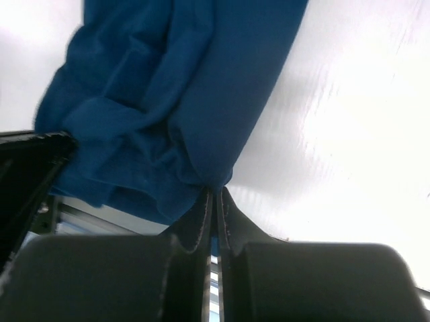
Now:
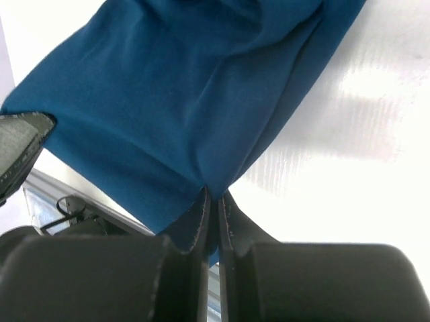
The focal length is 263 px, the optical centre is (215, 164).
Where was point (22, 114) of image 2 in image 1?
moved
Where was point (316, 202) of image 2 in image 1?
[311, 108]
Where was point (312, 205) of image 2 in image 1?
[306, 111]
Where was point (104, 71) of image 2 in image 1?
out of view
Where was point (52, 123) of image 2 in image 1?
moved
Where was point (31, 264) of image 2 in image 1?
on the gripper
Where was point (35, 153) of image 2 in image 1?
moved
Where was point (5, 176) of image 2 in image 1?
moved
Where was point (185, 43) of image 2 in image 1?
out of view
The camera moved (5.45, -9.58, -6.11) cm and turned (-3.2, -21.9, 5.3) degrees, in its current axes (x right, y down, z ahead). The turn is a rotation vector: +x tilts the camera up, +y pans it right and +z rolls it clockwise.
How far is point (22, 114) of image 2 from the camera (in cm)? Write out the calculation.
In image 1: it moved, so can't triangulate
Estimated depth ≈ 18.1 cm
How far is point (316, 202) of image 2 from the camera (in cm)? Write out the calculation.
In image 1: (311, 108)
Lens distortion: small
Corrected for the turn = (311, 108) rotated by (3.2, 21.9, -5.3) degrees = (446, 59)
Disparity in y = 59 - 202 = -143 px
Pixels from centre = 59 - 164 = -105 px
Depth = (focal length × move down - pixels from centre × move ahead) / disparity = (263 × (-9.58) - (-105) × (-6.11)) / (-143) = (-2519.54 - 641.55) / (-143) = -3161.09 / (-143) = 22.1 cm
